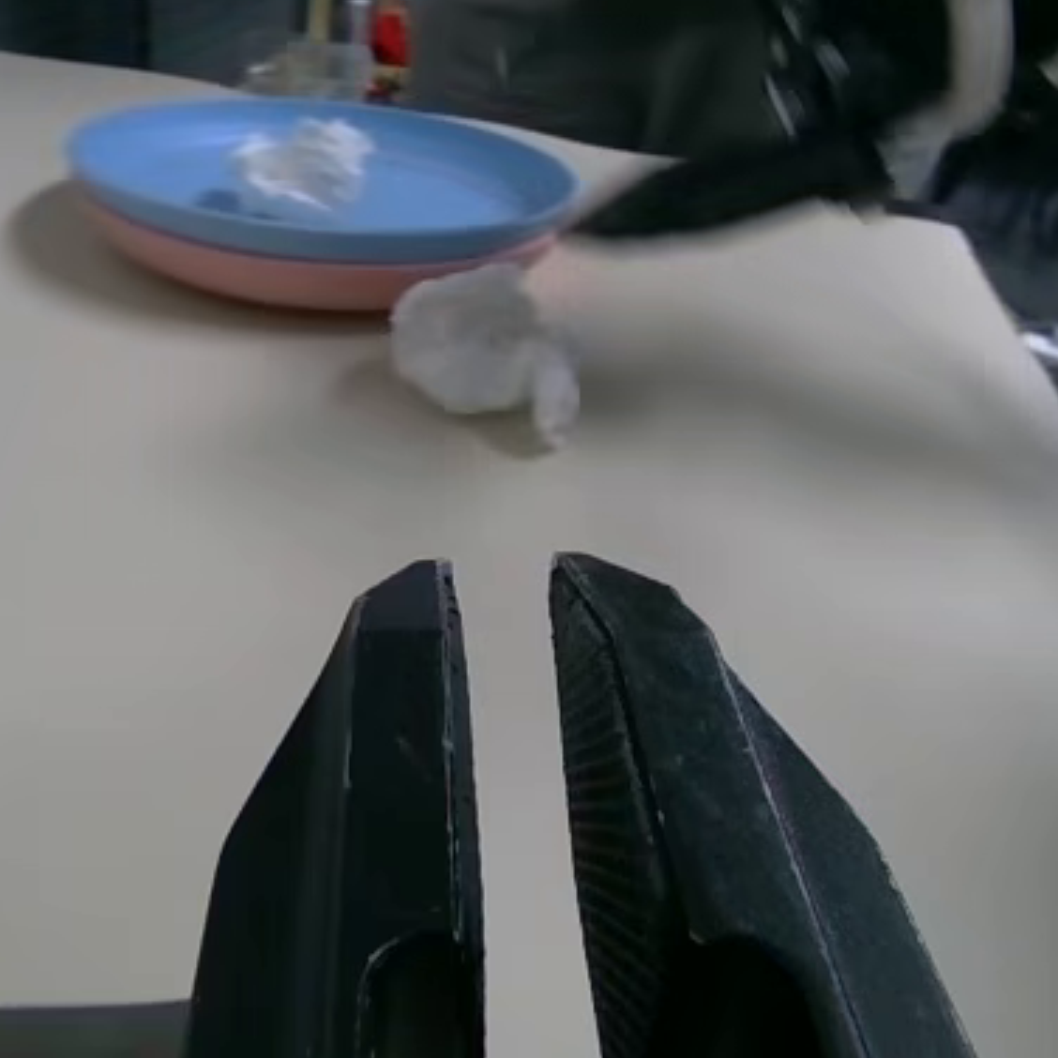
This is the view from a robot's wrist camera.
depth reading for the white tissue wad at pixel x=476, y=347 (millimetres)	323
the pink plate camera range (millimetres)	368
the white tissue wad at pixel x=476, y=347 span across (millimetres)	55
